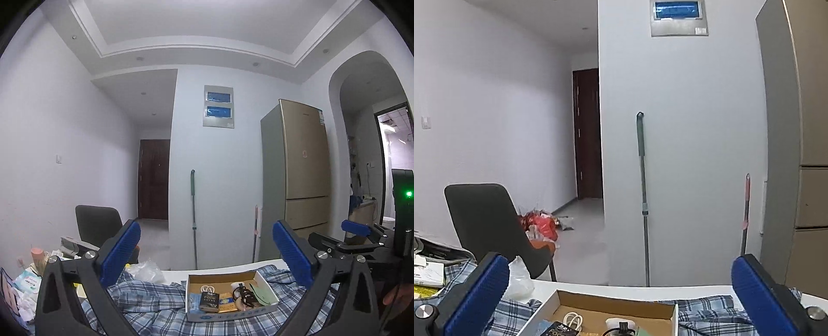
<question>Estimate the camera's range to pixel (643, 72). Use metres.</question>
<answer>1.43</answer>
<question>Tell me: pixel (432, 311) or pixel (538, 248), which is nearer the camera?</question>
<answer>pixel (432, 311)</answer>
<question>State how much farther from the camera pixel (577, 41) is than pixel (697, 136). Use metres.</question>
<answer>2.18</answer>
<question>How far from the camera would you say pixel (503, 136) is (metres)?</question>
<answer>2.54</answer>
